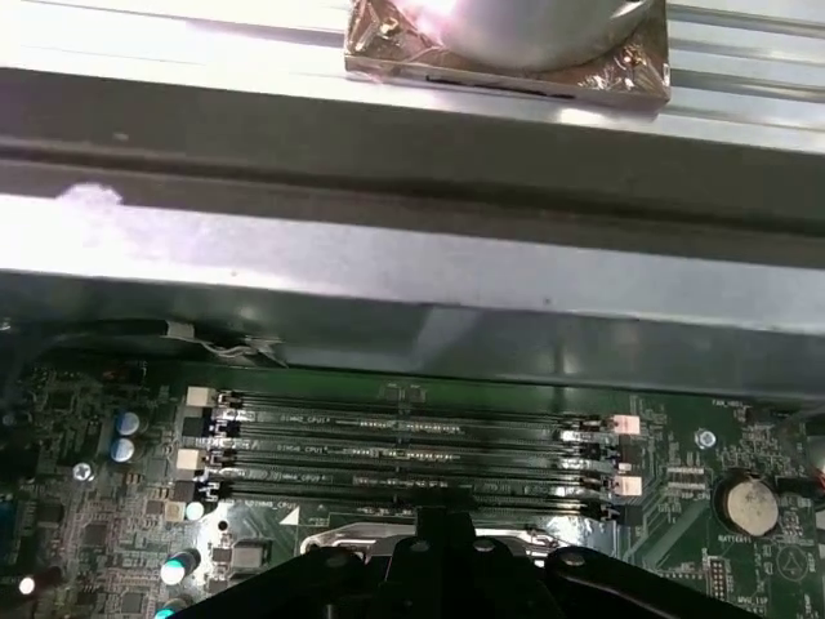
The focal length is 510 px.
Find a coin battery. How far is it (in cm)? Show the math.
Location: (747, 507)
Edge pixels: (733, 530), (759, 477)
Span in pixels = sqrt((759 - 733)**2 + (530 - 477)**2) = 59 px
True span ~ 2.3 cm
Distance = focal length * true span / span in pixels = 510 * 2.3 / 59 = 19.9 cm
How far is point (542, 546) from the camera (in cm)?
18.3
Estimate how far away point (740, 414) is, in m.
0.203
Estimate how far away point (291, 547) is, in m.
0.180
